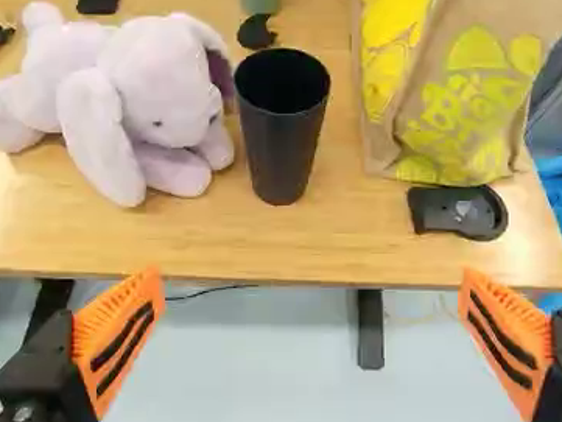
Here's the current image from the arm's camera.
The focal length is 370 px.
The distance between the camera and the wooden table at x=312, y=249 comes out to 43 cm.
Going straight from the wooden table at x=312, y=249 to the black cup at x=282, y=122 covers 17 cm.
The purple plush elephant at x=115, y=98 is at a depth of 34 cm.
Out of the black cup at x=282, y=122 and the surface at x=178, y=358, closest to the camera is the black cup at x=282, y=122.
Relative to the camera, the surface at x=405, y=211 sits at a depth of 46 cm.
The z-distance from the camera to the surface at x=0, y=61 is 57 cm.
